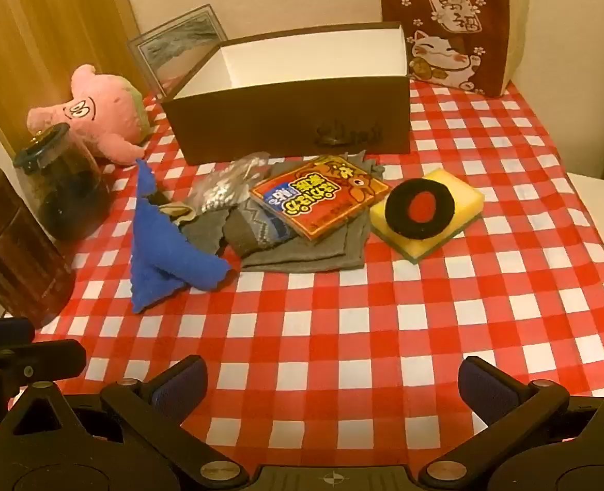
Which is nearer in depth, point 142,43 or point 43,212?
point 43,212

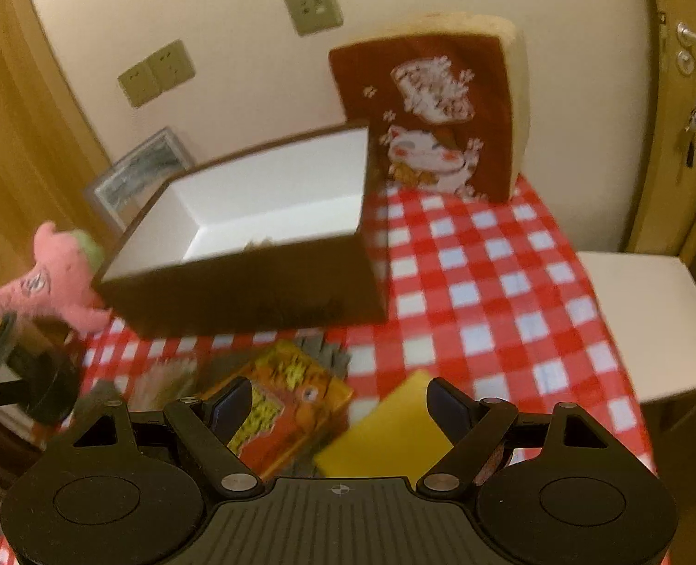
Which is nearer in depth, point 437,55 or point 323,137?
point 437,55

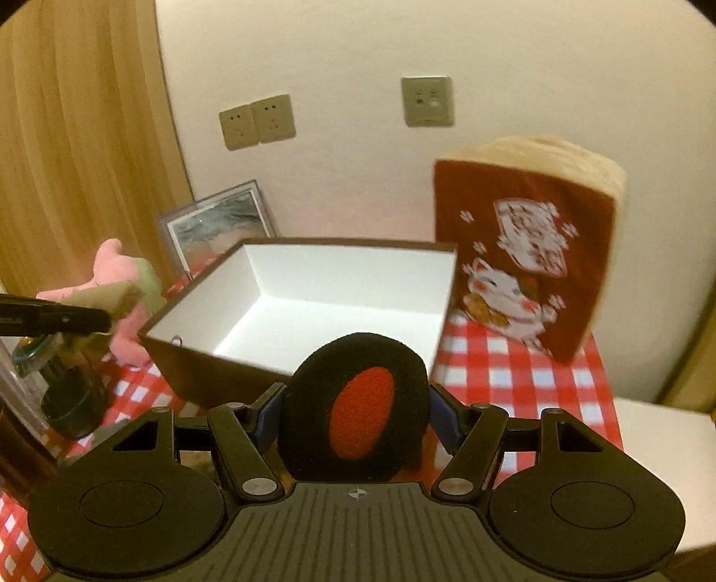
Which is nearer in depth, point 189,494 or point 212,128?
point 189,494

